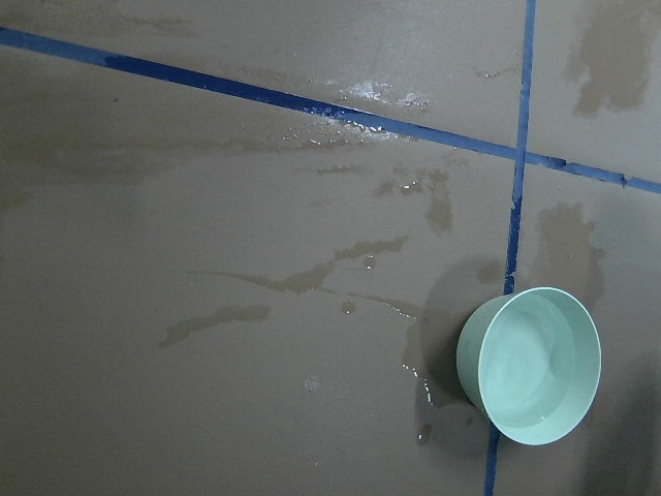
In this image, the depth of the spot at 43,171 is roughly 28.6 cm.
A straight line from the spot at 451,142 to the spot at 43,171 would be 29.1 cm long.
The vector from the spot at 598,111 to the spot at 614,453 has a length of 32.2 cm.
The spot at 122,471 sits 30.1 cm from the camera.
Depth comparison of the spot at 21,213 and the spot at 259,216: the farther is the spot at 259,216.
